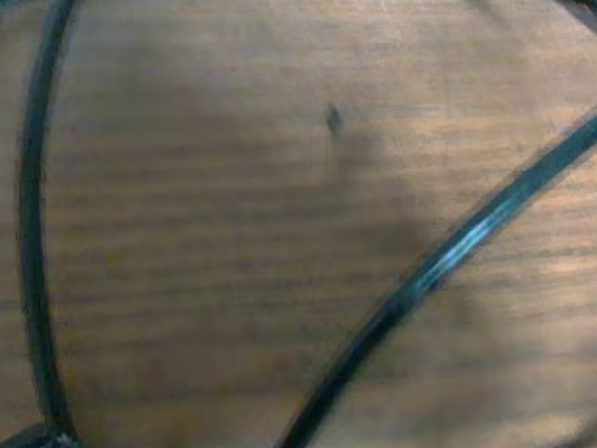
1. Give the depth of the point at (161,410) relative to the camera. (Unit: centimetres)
about 13.3 centimetres
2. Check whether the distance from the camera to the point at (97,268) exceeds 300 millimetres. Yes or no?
no
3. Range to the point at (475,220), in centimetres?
about 15.7 centimetres
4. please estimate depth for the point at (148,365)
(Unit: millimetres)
about 135 millimetres
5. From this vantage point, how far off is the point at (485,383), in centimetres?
about 14.7 centimetres
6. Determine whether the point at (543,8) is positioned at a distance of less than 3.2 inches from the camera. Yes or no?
no
